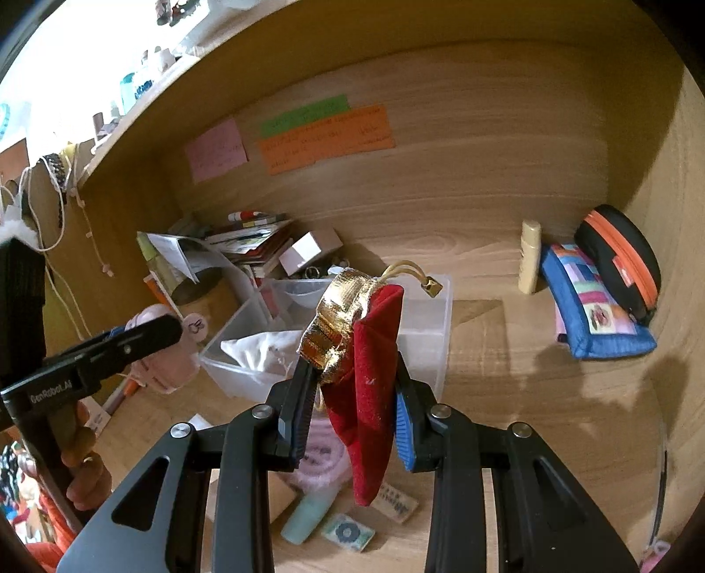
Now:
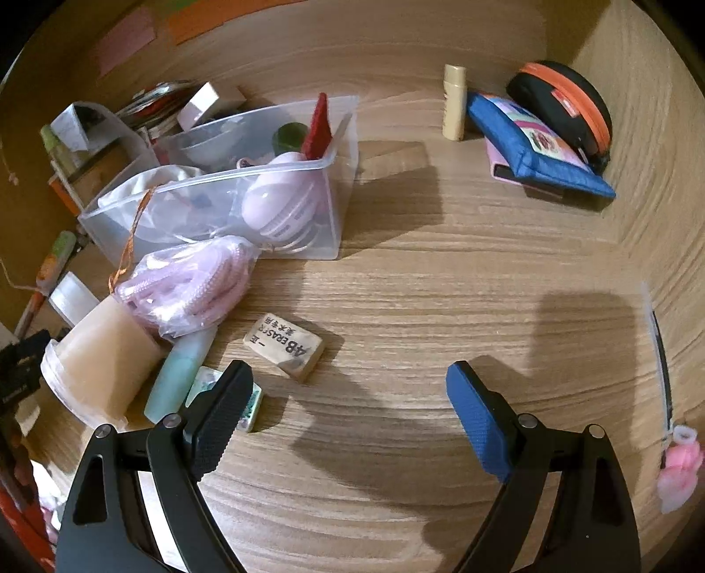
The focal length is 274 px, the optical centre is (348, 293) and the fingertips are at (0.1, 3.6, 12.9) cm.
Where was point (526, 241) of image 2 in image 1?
[572, 412]
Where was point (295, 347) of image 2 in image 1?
[401, 506]
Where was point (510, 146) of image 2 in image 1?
[571, 330]
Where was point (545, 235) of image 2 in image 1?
[589, 402]
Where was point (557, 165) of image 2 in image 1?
[607, 341]
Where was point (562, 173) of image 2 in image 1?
[611, 347]
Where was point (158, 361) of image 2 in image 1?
[292, 500]
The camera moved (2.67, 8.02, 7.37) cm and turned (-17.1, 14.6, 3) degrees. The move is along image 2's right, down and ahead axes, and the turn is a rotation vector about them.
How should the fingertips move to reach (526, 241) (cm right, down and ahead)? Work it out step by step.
Match in image 1: (572, 412)
Lens distortion: too large to triangulate
Depth: about 17.4 cm
Right of the camera: about 13.7 cm
Down from the camera: about -4.0 cm
Offset = (right, down, depth) - fingertips = (13.7, -4.0, 17.4) - (0.1, 3.6, 12.9) = (13.6, -7.6, 4.5) cm
Would closing now pinch that exact spot? no
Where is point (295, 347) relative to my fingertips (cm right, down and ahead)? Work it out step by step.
Match in image 1: (401, 506)
Lens distortion: too large to triangulate
Depth: about 13.3 cm
Right of the camera = (x - centre x) * depth / focal length = (295 - 348) * 13.3 / 274 = -2.6 cm
Down from the camera = (y - centre y) * depth / focal length = (347 - 293) * 13.3 / 274 = 2.6 cm
Offset = (right, down, depth) - fingertips = (-2.6, 2.6, 13.3) - (0.1, 3.6, 12.9) = (-2.7, -1.0, 0.4) cm
Would closing now pinch that exact spot? maybe
